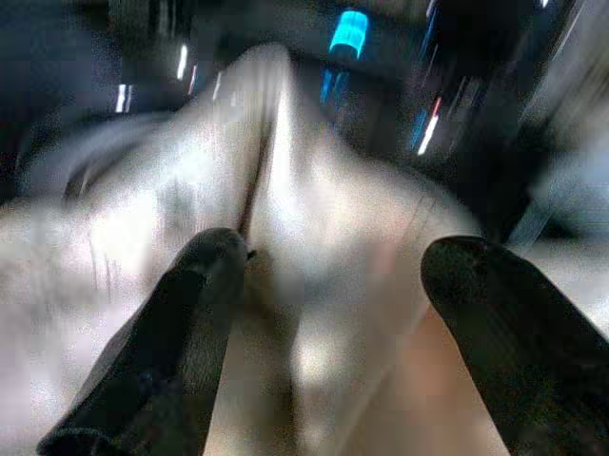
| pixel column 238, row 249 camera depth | 9.4 cm |
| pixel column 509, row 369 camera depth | 7.0 cm |
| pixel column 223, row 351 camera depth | 8.2 cm |
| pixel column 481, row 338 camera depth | 7.8 cm |
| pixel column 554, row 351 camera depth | 6.0 cm |
